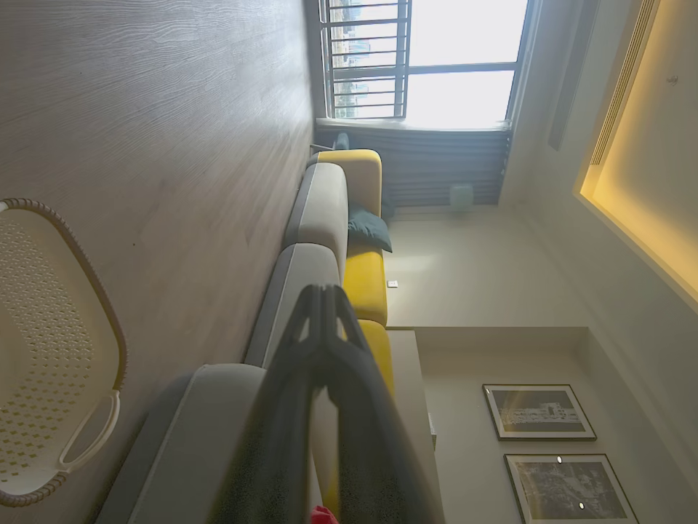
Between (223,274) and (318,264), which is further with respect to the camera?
(318,264)

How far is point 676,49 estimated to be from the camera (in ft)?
7.90

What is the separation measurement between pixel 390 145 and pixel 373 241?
1.24m

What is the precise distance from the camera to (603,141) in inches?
117.87

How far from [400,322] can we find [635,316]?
1.58 meters

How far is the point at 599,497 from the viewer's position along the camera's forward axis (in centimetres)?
188.9

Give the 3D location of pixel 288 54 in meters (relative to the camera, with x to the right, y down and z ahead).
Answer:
(-0.401, -1.359, 2.252)

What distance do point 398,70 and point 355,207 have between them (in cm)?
159.5

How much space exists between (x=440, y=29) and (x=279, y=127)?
2.31 m

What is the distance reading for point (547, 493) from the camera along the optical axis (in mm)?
1900

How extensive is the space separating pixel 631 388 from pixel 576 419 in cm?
37.7

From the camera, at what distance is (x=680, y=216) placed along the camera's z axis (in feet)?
7.93

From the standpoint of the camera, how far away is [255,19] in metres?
1.57

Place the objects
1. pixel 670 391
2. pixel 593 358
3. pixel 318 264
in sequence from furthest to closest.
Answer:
pixel 593 358 > pixel 670 391 > pixel 318 264

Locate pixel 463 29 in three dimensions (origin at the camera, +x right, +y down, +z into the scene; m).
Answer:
(1.089, -2.221, 3.323)

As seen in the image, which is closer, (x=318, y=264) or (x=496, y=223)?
(x=318, y=264)

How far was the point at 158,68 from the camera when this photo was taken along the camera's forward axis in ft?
2.67

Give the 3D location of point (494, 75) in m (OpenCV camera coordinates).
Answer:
(1.490, -1.928, 3.632)

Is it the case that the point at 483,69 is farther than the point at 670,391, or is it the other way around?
the point at 483,69

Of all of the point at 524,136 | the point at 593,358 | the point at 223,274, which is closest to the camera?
the point at 223,274

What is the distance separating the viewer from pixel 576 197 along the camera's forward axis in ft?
10.21

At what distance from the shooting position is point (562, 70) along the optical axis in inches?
130.72

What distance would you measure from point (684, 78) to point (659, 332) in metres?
1.74
